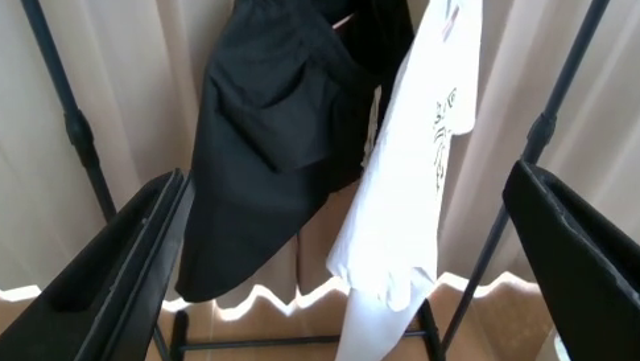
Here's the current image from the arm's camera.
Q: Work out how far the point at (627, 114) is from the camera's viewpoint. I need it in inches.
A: 36.6
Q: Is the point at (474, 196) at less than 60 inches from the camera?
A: yes
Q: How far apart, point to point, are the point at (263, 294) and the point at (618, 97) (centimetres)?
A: 107.3
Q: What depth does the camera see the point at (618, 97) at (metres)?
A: 0.898
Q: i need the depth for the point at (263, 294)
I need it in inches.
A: 53.6
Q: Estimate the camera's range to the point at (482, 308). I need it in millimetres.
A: 1339
